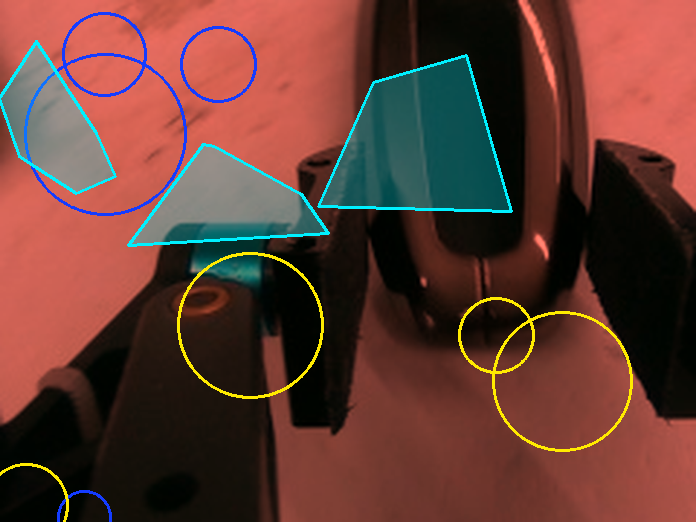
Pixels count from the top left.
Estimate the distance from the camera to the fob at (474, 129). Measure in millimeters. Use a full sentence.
From the viewpoint of this photo, the fob at (474, 129) is 100 millimetres away.
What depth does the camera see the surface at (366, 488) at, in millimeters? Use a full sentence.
The depth at the surface at (366, 488) is 105 millimetres.
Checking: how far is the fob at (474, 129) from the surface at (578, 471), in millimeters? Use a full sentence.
The 3D distance between the fob at (474, 129) and the surface at (578, 471) comes to 58 millimetres.
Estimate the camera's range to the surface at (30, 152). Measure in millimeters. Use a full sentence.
Looking through the camera, the surface at (30, 152) is about 137 millimetres away.
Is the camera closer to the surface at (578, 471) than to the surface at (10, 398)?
yes
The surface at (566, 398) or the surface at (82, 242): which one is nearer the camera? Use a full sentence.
Of the surface at (566, 398) and the surface at (82, 242), the camera is closer to the surface at (566, 398).
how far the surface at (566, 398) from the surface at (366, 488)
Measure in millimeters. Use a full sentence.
The surface at (566, 398) and the surface at (366, 488) sit about 36 millimetres from each other.
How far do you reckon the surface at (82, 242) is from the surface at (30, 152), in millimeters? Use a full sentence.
Taking depth into account, the surface at (82, 242) and the surface at (30, 152) are 25 millimetres apart.
